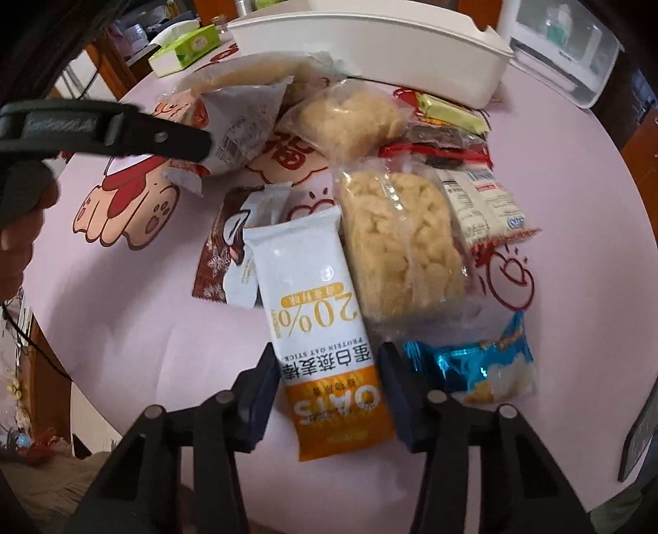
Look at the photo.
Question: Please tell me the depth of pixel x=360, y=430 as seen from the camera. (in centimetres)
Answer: 10 cm

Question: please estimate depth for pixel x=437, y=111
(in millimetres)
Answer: 160 mm

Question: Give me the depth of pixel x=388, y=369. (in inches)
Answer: 4 in

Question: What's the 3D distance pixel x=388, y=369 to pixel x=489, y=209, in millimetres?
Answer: 115 mm

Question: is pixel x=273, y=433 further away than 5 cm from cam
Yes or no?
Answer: yes

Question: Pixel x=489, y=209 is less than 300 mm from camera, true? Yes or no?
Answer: yes

